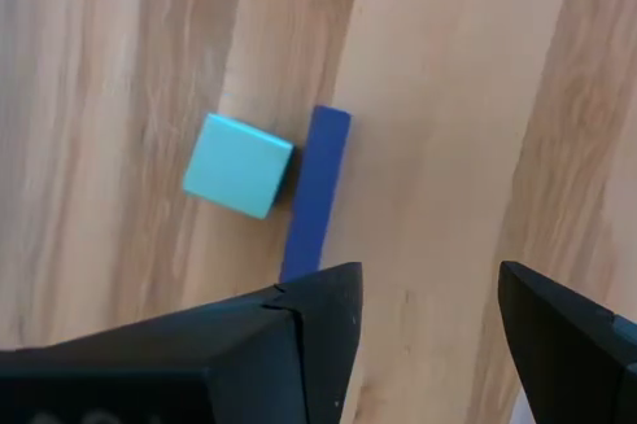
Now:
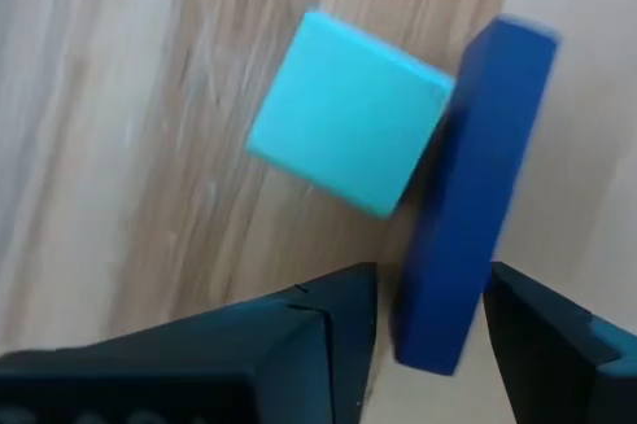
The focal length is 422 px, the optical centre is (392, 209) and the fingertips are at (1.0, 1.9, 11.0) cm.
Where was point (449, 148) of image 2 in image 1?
[296, 179]
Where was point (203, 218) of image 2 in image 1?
[163, 223]
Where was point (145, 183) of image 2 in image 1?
[125, 207]
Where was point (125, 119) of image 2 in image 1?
[107, 173]
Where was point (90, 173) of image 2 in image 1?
[89, 206]
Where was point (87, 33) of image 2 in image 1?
[78, 121]
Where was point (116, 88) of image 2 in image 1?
[100, 153]
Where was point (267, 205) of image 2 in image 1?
[203, 212]
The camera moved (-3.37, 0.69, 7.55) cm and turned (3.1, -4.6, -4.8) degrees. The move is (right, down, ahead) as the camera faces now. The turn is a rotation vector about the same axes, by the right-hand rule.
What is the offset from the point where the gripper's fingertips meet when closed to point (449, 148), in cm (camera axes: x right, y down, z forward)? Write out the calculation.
In image 1: (296, 179)
Lens distortion: small
Corrected for the turn = (296, 179) rotated by (-3.1, 4.6, 4.8) degrees = (333, 196)
Disparity in x = 333 − 449 = -116 px
Pixels from centre = 333 − 392 = -59 px
Depth = (focal length × move right − pixels from centre × move ahead) ÷ disparity = (422 × (-3.37) − (-59) × 7.55) ÷ (-116) = (-1422.14 − (-445.45)) ÷ (-116) = -976.69 ÷ (-116) = 8.4 cm
Right of the camera = (x − centre x) × depth ÷ focal length = (449 − 392) × 8.4 ÷ 422 = 1.1 cm
Down from the camera = (y − centre y) × depth ÷ focal length = (148 − 209) × 8.4 ÷ 422 = -1.2 cm
Offset = (right, down, depth) − fingertips = (1.1, -1.2, 8.4) − (1.0, 1.9, 11.0) = (0.1, -3.1, -2.6) cm
Between the fingers? no
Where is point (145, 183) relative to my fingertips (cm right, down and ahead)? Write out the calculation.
In image 1: (125, 207)
Lens distortion: small
Corrected for the turn = (125, 207) rotated by (-3.1, 4.6, 4.8) degrees = (170, 209)
Disparity in y = 209 − 183 = 26 px
Pixels from centre = 209 − 209 = 0 px
Depth = (focal length × move down − pixels from centre × move ahead) ÷ disparity = (422 × 0.69 − 0 × 7.55) ÷ 26 = (291.18 − 0) ÷ 26 = 291.18 ÷ 26 = 11.2 cm
Right of the camera = (x − centre x) × depth ÷ focal length = (145 − 392) × 11.2 ÷ 422 = -6.6 cm
Down from the camera = (y − centre y) × depth ÷ focal length = (183 − 209) × 11.2 ÷ 422 = -0.7 cm
Offset = (right, down, depth) − fingertips = (-6.6, -0.7, 11.2) − (1.0, 1.9, 11.0) = (-7.6, -2.6, 0.2) cm
Between the fingers? no
